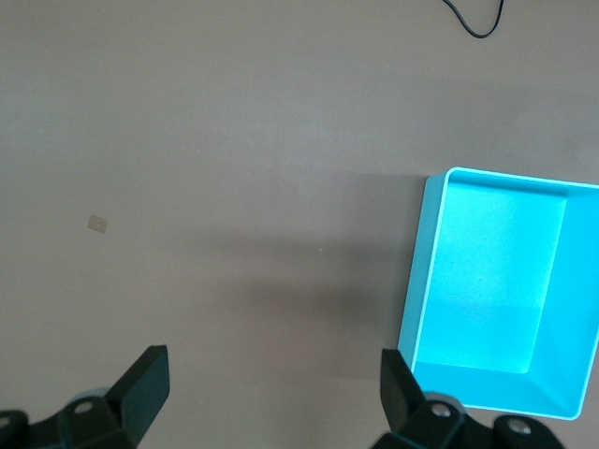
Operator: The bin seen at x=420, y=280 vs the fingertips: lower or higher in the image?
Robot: Higher.
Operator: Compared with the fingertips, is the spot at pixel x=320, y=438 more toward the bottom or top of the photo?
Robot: Bottom.
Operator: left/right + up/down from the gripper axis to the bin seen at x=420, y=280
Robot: 18.2 centimeters right, then 5.7 centimeters down.
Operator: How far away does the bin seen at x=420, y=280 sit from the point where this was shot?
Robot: 51.0 centimeters.
